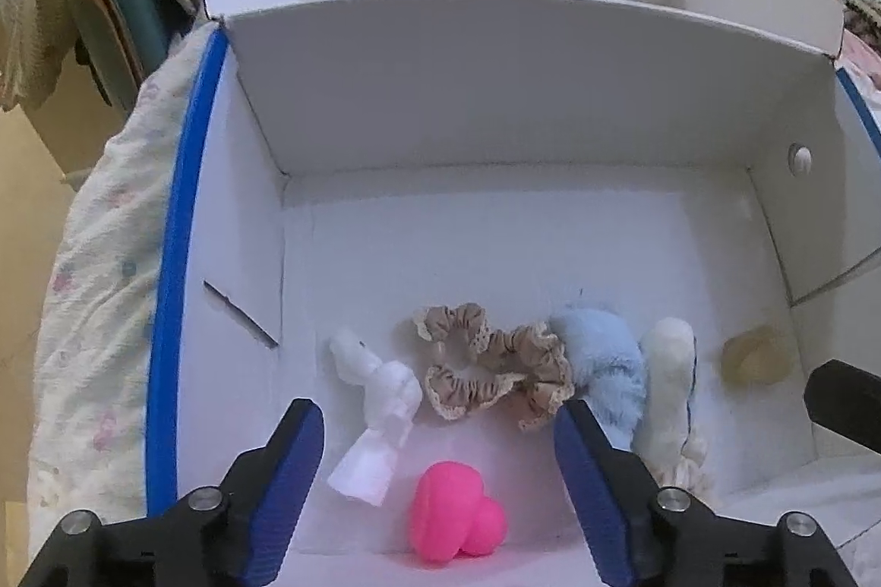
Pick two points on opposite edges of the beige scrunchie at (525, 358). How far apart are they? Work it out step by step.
True size: about 6.5 cm
Edge pixels: (434, 358), (571, 375)
Apparent size = sqrt((571 - 434)^2 + (375 - 358)^2) = 138 px
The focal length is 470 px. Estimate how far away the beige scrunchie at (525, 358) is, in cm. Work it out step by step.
Depth = focal length * true size / apparent size = 470 * 6.5 / 138 = 22.1 cm
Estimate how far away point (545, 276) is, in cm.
25.3
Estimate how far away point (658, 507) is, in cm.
7.0
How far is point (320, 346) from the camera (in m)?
0.238
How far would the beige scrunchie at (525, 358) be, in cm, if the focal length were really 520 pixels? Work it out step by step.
Depth = focal length * true size / apparent size = 520 * 6.5 / 138 = 24.5 cm
